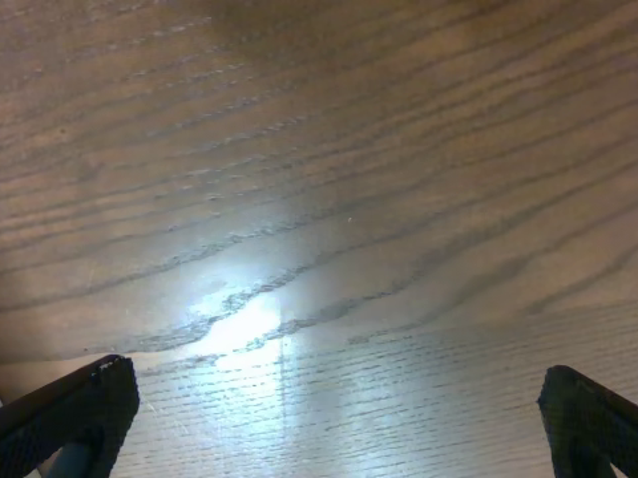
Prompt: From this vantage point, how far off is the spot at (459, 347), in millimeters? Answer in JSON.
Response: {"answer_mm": 200}

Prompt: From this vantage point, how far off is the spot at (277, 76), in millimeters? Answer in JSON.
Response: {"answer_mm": 162}

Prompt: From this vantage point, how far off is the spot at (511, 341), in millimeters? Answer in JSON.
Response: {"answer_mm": 198}

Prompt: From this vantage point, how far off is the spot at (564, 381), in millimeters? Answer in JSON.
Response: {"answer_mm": 84}

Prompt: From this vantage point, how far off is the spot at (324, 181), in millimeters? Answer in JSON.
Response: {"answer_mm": 175}

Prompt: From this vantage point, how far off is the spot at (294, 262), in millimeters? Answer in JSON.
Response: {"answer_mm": 188}

